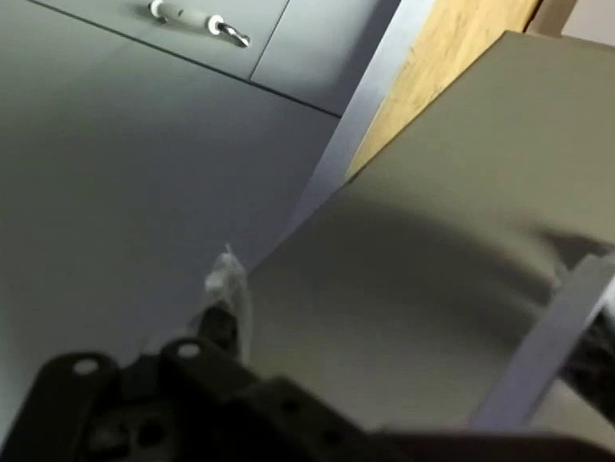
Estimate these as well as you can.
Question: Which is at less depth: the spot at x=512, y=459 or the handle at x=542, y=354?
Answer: the spot at x=512, y=459

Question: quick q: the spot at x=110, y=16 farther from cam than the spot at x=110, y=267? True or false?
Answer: true

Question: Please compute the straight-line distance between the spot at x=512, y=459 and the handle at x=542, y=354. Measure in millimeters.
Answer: 58mm

